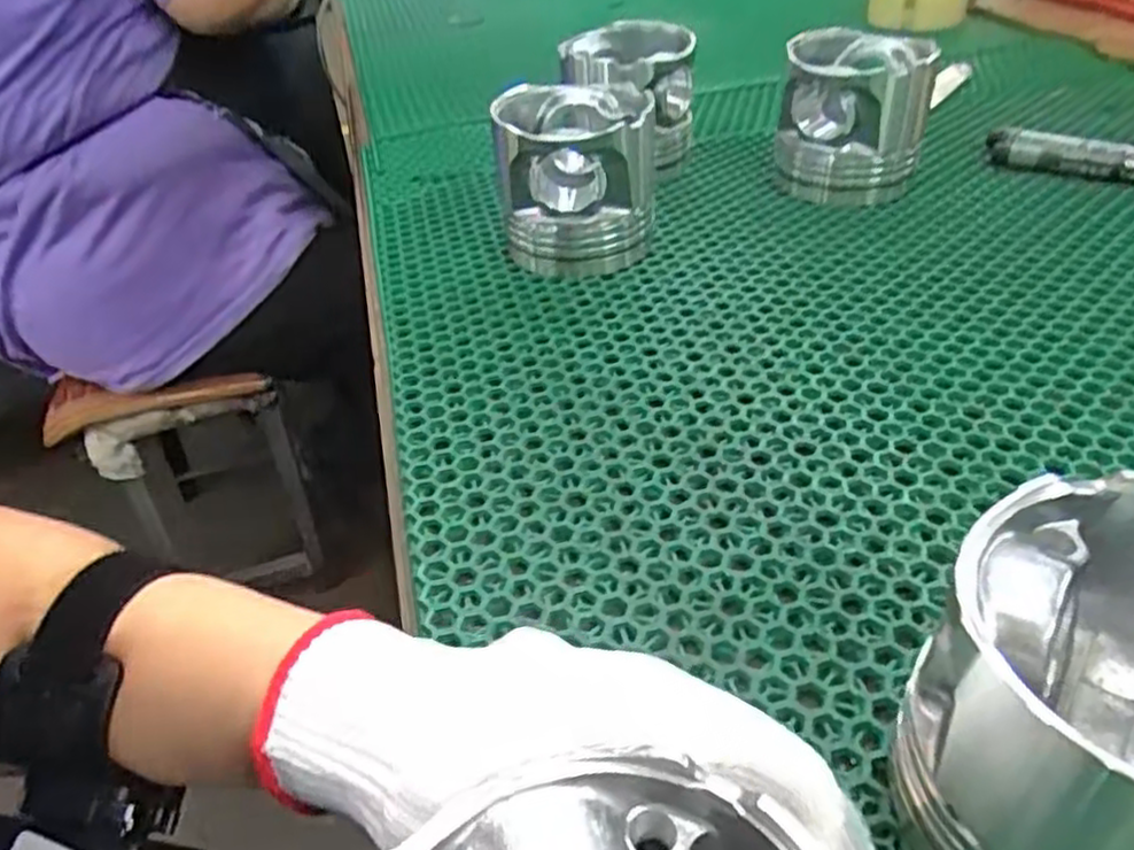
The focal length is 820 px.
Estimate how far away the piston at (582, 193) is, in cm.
50.7
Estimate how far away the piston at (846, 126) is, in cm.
56.4
